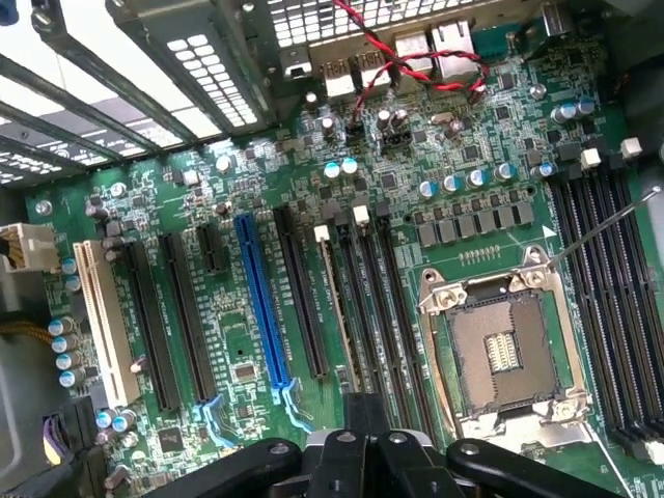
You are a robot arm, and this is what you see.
Prompt: Ignore everything else; how wide is the open CPU socket? Use millimeters.
Response: 77 mm.

Prompt: Estimate the camera's range to the ram. Use millimeters.
Response: 213 mm.

